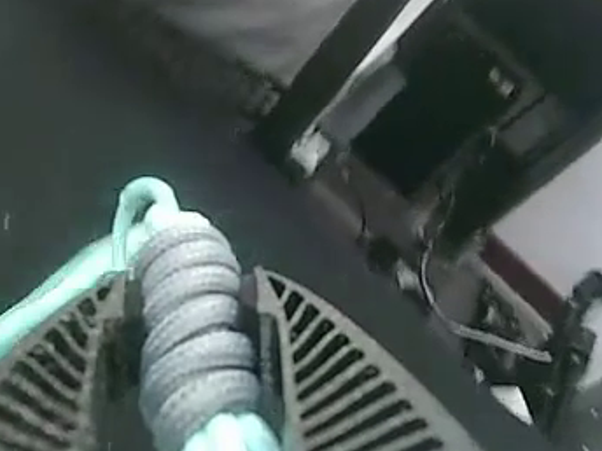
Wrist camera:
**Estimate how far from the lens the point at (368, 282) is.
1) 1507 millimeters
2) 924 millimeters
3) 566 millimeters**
3

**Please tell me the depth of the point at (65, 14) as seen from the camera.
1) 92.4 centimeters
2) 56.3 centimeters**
2

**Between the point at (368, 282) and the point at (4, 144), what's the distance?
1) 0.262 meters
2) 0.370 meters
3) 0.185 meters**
1

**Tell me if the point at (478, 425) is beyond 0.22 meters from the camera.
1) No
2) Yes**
2

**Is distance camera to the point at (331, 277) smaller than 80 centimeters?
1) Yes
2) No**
1

